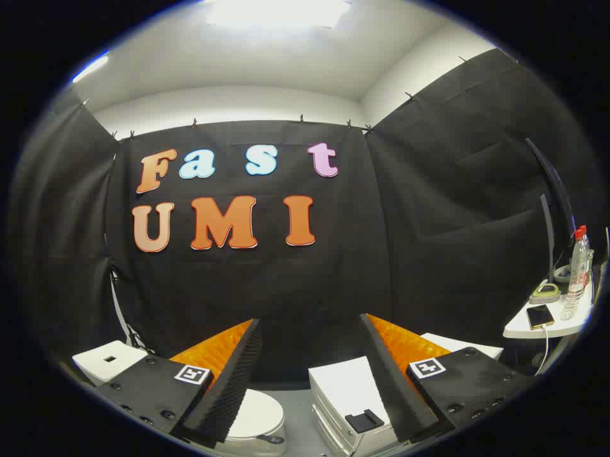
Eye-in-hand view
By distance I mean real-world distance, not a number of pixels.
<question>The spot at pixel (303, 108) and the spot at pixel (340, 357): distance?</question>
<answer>2.61 metres</answer>
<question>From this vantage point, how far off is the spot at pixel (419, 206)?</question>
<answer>1.13 metres</answer>
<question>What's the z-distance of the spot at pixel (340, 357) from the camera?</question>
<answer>1.13 metres</answer>
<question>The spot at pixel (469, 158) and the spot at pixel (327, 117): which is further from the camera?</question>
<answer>the spot at pixel (327, 117)</answer>
